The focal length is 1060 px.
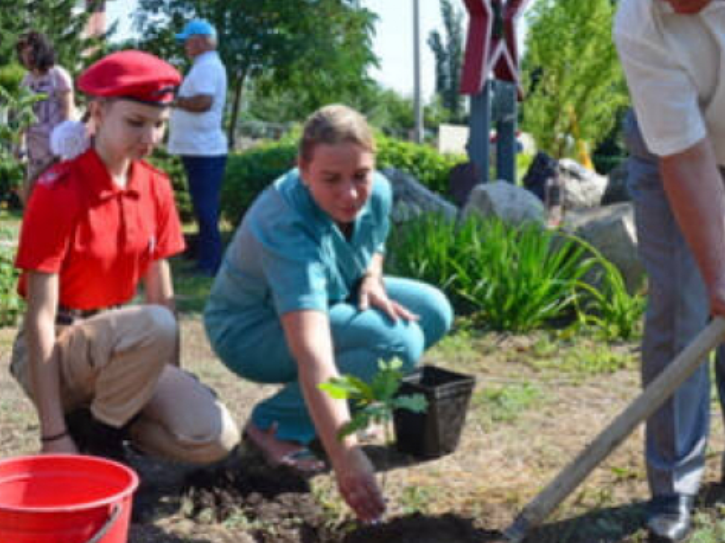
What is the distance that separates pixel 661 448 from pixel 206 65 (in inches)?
206

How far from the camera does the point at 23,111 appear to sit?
7.81m

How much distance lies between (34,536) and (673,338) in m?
1.76

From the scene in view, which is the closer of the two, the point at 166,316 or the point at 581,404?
the point at 166,316

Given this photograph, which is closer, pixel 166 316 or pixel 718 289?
pixel 718 289

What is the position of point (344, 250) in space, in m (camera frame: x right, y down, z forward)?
(-0.06, -0.07, 3.46)

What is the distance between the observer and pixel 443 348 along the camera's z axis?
5.55 m

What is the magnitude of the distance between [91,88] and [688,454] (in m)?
2.02

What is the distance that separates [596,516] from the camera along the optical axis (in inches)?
122

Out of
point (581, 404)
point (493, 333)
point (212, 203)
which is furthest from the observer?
point (212, 203)

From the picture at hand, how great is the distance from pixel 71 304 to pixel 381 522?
3.89 ft

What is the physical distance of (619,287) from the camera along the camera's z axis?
5863mm

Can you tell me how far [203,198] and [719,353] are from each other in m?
5.23

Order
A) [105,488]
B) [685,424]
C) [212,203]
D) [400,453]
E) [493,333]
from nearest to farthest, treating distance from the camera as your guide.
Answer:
[105,488], [685,424], [400,453], [493,333], [212,203]

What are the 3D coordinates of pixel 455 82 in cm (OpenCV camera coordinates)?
(511, -1041, 5791)

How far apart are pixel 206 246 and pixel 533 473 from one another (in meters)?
4.94

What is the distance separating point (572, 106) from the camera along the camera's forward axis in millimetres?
26171

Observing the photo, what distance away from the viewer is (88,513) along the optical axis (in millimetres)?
2181

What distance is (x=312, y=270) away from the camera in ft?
9.91

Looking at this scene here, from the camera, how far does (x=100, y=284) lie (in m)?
3.28

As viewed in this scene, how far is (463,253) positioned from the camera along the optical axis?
254 inches

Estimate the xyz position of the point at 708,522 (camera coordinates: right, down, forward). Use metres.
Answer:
(0.98, 0.71, 2.97)

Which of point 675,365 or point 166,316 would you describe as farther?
point 166,316
